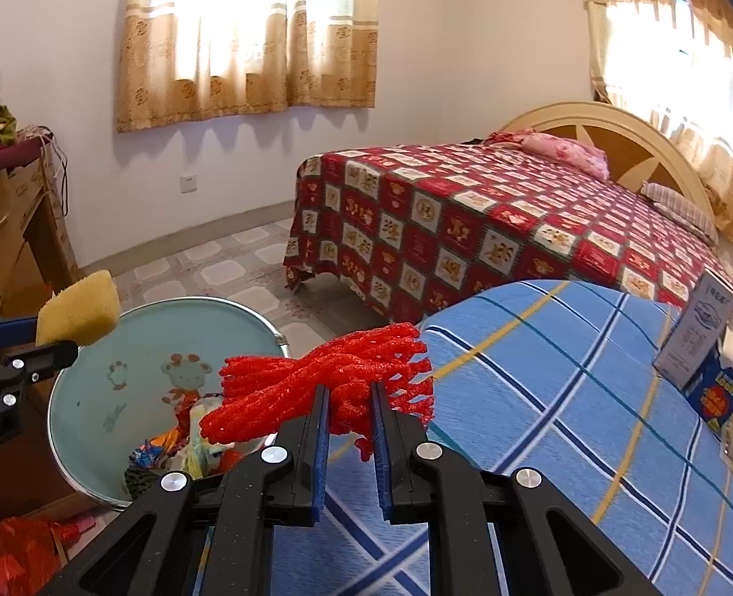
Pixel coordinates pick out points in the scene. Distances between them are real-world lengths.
spatial distance the spot at pixel (296, 77) to the spot at pixel (414, 54): 1.1 meters
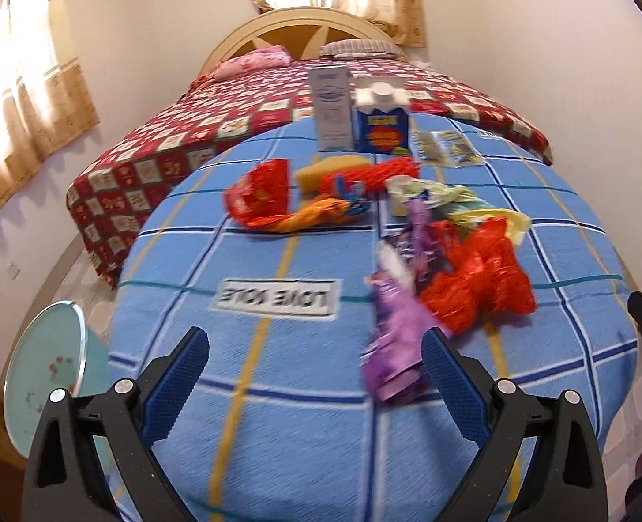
spatial distance the spot at pixel (168, 348) to the spot at pixel (253, 81): 1.6 meters
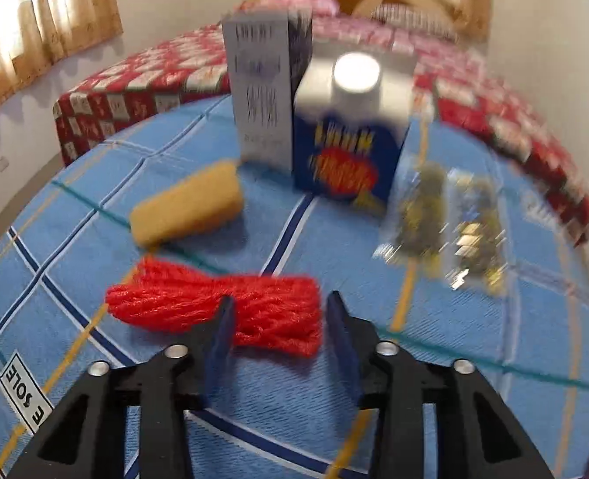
spatial distance the spot at pixel (445, 96) to the spot at pixel (127, 324): 0.5 meters
